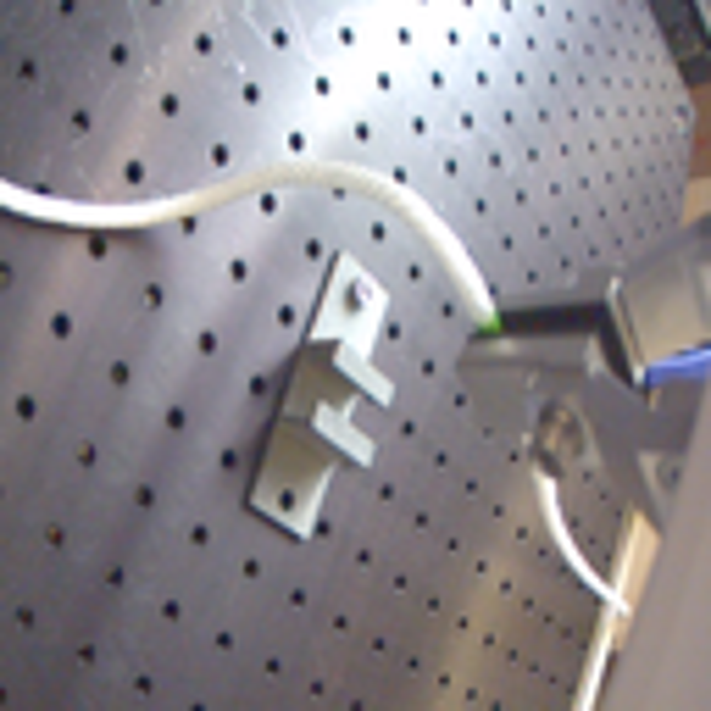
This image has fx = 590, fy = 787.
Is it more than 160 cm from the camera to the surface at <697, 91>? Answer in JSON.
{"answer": false}
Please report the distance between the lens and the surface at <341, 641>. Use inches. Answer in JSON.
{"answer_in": 9.7}
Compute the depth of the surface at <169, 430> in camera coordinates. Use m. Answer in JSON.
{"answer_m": 0.203}
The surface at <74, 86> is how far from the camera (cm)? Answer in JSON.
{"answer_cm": 18.0}
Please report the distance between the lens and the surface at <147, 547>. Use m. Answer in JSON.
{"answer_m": 0.198}
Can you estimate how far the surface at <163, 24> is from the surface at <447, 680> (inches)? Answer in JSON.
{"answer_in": 10.5}
